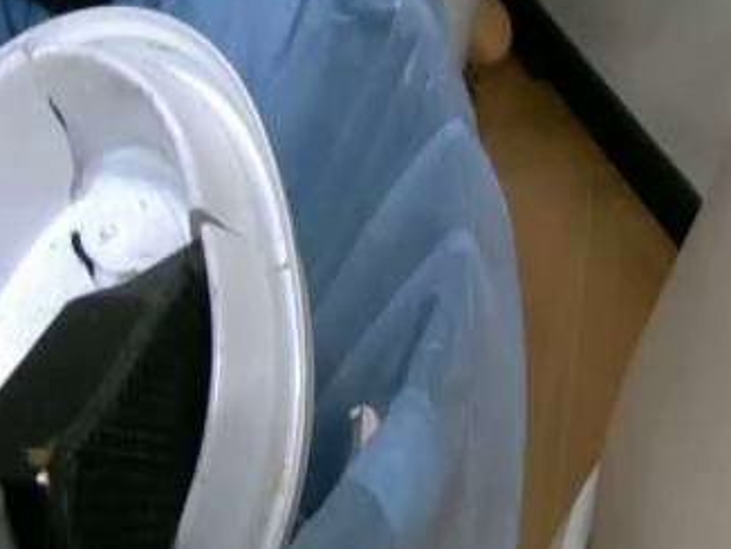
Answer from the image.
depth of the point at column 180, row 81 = 5.0 inches
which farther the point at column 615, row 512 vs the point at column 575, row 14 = the point at column 575, row 14
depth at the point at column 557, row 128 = 38.9 inches
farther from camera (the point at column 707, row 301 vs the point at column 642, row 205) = the point at column 642, row 205
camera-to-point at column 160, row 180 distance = 5.4 inches
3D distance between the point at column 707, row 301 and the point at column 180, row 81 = 10.0 inches
